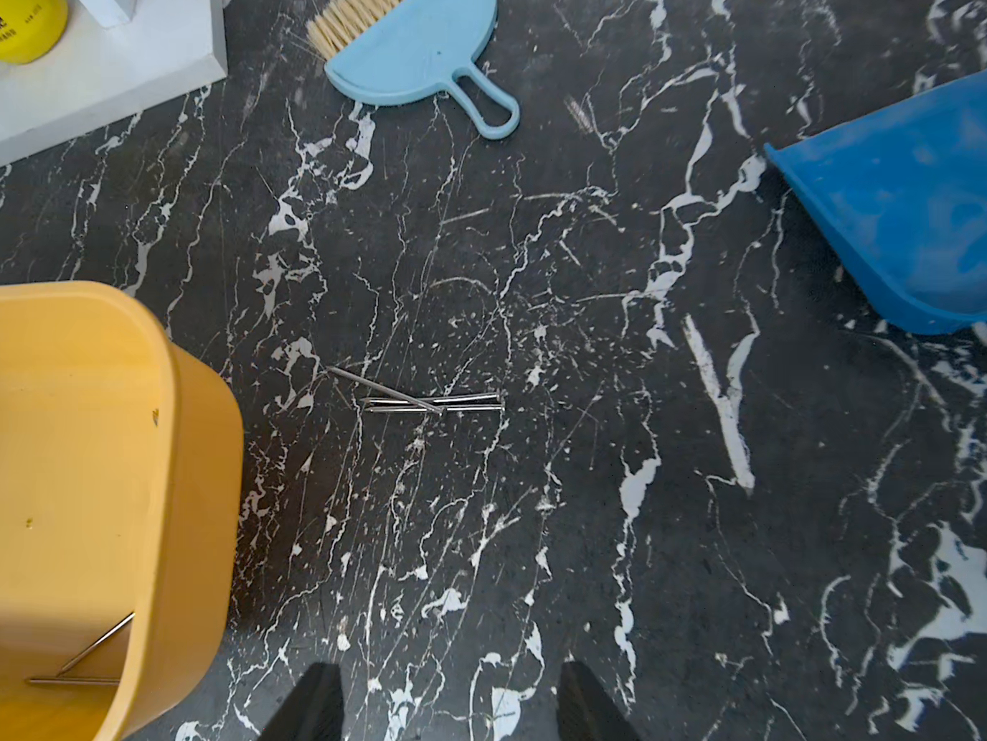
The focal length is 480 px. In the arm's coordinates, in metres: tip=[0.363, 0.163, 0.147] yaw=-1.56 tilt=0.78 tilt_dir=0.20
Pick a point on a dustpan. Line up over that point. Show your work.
Dustpan: pixel (978, 197)
Going straight down, the gripper lands at: (506, 620)
Offset right in the image ≈ 0.219 m
Offset up in the image ≈ 0.172 m
Image right, in the arm's axes = (cos(yaw), sin(yaw)) = (cos(-1.56), sin(-1.56)) = (0.011, -1.000)
Image up, in the arm's axes = (-sin(yaw), cos(yaw)) = (1.000, 0.011)
Move = offset right × image right + offset up × image up = 0.219 × (0.011, -1.000) + 0.172 × (1.000, 0.011) = (0.174, -0.217) m
New position = tip + move = (0.363, 0.163) + (0.174, -0.217) = (0.537, -0.054) m
Distance to move = √(0.174² + (-0.217)²) = 0.278 m
Lined up already (within 0.02 m)? 0.278 ≥ 0.02, so no
